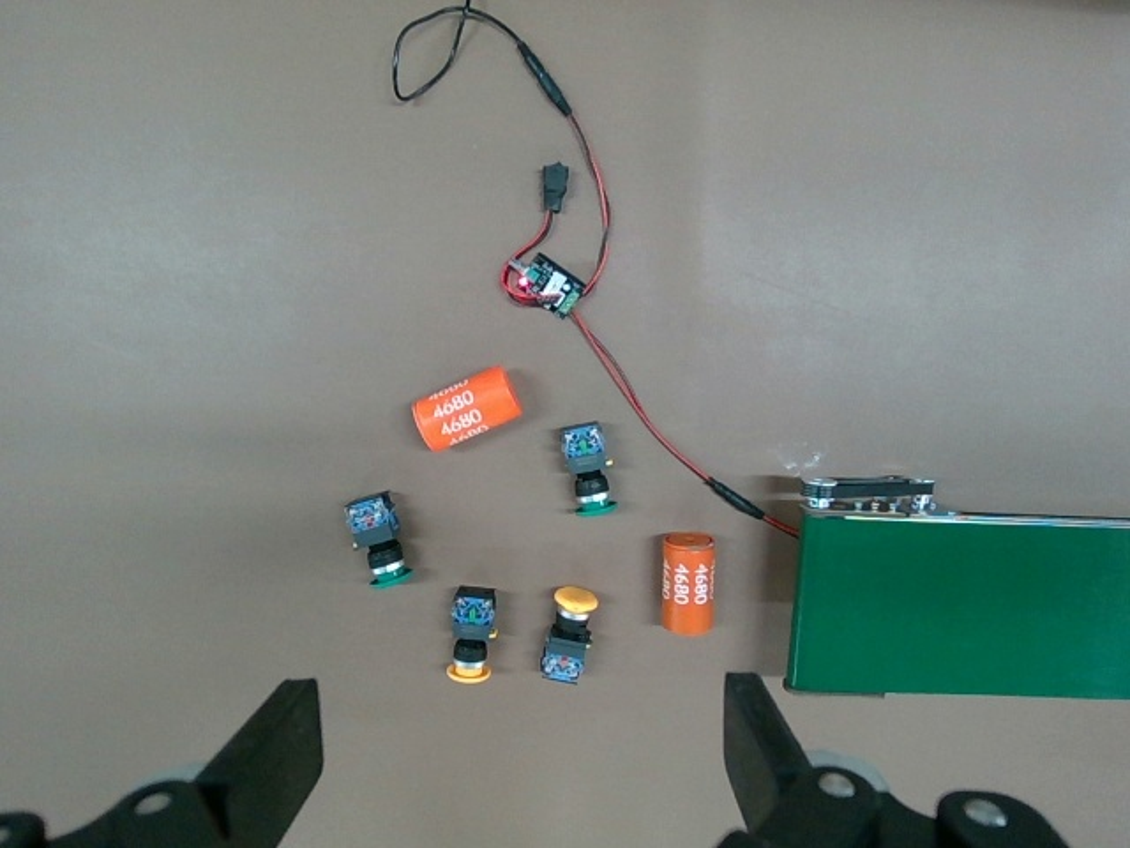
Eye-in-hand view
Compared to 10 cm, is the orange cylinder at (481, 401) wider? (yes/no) No
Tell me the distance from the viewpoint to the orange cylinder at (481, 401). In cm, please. Looks like 55.4 cm.
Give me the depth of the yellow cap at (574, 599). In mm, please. About 597 mm.
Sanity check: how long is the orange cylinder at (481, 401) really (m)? It comes to about 0.083 m.
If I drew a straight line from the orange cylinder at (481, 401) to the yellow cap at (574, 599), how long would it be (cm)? 19.2 cm
